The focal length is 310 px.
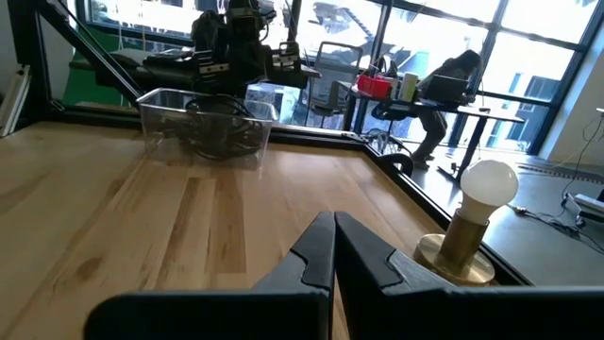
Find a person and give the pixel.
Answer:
(459, 66)

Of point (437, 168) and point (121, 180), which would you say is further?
point (437, 168)

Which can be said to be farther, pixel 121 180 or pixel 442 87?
pixel 442 87

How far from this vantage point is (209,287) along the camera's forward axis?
30.5 cm

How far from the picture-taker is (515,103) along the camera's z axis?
14.416ft

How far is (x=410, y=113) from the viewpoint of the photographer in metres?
2.999

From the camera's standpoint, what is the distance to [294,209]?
1.557 feet

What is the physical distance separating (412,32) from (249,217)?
12.181 ft

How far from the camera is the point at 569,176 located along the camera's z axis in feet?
13.609

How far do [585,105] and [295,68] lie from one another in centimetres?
548.7

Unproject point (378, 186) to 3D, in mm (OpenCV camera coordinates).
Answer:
(141, 33, 614)

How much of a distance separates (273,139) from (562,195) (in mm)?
3955

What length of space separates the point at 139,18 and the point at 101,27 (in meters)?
0.370

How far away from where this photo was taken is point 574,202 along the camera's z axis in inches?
117.25

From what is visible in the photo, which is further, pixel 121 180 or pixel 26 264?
pixel 121 180

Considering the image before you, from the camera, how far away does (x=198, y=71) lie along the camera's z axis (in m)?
0.495

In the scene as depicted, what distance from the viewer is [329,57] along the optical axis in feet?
10.875

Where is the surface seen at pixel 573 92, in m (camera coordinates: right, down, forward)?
(3.772, -1.109, 4.309)
